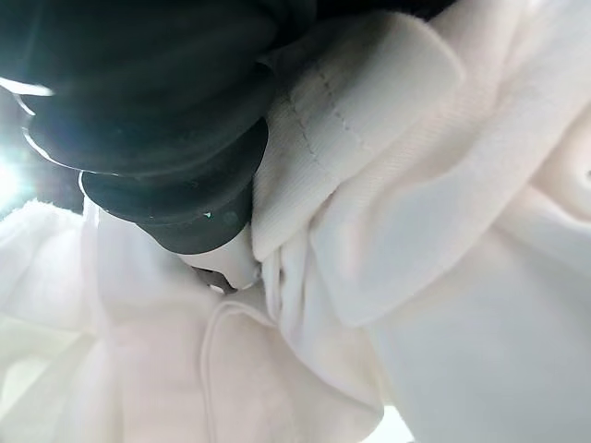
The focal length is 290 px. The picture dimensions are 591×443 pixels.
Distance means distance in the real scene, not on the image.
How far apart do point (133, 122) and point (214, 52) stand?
1.8 centimetres

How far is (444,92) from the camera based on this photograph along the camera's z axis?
0.060 meters

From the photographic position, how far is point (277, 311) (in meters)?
0.084

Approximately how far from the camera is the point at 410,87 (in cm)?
6.2

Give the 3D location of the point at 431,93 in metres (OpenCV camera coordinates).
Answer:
(0.031, -0.029, 0.060)

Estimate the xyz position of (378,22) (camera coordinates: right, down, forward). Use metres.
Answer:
(0.022, -0.049, 0.068)

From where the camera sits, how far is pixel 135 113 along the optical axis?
1.91 inches

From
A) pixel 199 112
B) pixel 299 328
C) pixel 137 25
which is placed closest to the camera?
pixel 137 25

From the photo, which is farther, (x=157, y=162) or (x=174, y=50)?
(x=157, y=162)

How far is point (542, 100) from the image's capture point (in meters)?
0.071

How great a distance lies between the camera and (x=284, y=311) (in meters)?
0.079

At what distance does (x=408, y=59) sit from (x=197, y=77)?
0.047m

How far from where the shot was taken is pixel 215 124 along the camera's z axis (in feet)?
0.204

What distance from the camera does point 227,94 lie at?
0.062 m

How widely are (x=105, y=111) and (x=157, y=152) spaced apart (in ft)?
0.048

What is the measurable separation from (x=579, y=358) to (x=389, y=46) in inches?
3.56

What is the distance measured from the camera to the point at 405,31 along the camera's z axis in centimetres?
6.5

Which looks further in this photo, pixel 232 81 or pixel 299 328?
pixel 299 328

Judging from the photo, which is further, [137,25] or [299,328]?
[299,328]

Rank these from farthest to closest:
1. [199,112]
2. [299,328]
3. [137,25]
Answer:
1. [299,328]
2. [199,112]
3. [137,25]

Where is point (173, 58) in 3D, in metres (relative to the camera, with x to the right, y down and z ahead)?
(-0.016, -0.025, 0.042)

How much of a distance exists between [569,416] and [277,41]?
0.417ft

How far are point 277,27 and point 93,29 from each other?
0.105ft
